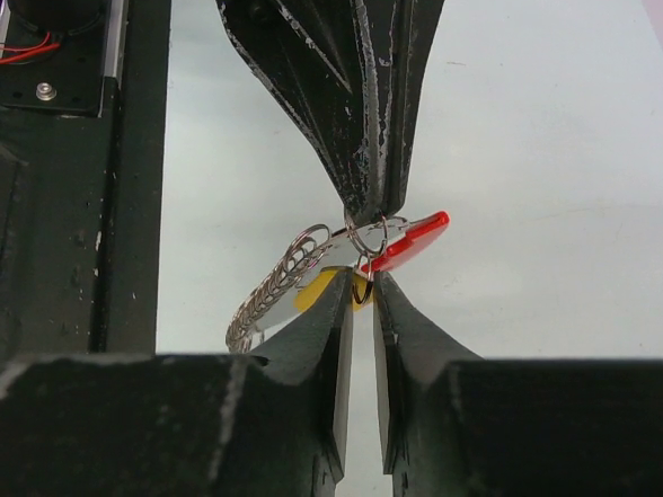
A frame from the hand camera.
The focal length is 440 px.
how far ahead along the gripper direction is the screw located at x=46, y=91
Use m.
About 0.227 m
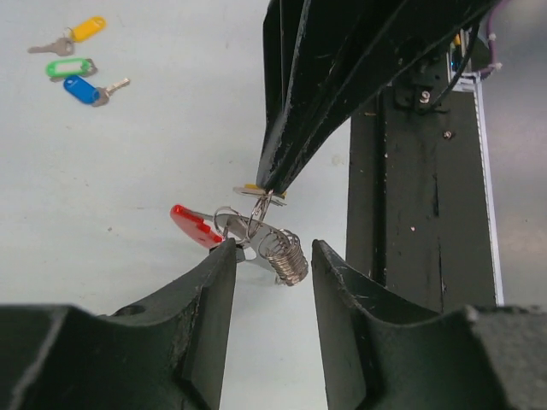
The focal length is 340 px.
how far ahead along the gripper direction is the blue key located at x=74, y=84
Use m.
About 0.276 m
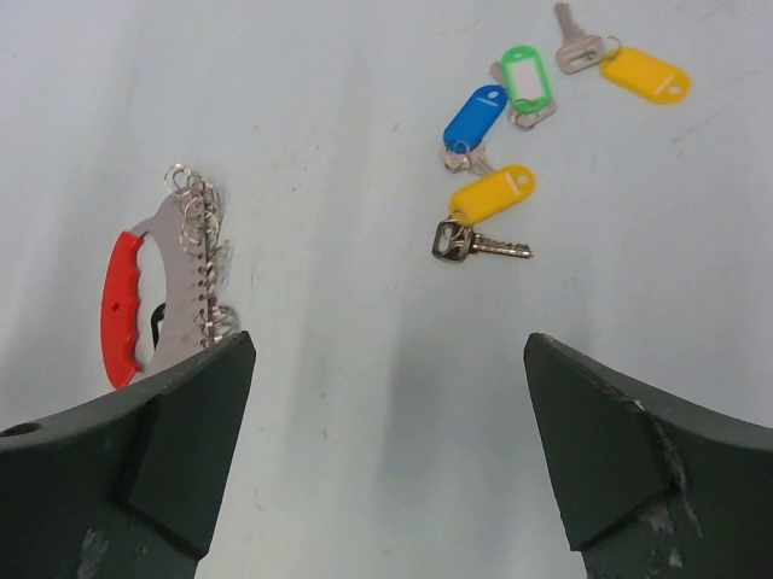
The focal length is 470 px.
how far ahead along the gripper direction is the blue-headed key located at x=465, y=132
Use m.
About 0.164 m
